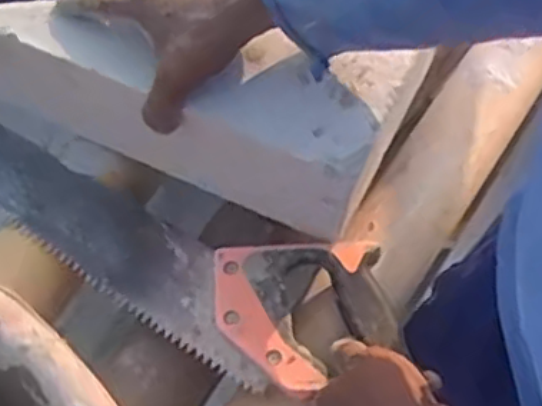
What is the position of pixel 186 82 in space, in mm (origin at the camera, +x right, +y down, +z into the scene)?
(-55, -78, 528)

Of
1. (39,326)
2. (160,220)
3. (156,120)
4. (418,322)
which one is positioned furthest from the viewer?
(418,322)

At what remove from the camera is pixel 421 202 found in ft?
2.087

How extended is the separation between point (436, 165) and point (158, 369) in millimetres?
273

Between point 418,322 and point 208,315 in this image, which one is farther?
point 418,322

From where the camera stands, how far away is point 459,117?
2.242 feet

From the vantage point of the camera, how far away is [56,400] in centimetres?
37.8

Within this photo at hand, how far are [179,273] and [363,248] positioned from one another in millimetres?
136

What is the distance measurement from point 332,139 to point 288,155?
1.21 inches

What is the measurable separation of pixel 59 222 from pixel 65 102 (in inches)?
3.86

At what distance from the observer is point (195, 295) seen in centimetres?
58.7

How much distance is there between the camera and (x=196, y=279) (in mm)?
593

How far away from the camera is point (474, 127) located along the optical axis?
0.676 meters

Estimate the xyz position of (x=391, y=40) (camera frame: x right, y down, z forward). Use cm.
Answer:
(7.4, -10.0, 51.1)

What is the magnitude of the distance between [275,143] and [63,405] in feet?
0.771

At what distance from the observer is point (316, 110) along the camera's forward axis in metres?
0.550

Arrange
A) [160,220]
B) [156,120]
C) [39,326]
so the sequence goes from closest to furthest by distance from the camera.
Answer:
[39,326]
[156,120]
[160,220]

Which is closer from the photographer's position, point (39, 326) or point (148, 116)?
point (39, 326)

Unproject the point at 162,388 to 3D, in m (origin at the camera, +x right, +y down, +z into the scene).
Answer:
(-0.078, 0.132, 0.573)

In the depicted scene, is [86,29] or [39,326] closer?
[39,326]

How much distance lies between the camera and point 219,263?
59.1 centimetres

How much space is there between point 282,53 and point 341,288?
0.173 metres

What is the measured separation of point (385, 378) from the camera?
0.495m
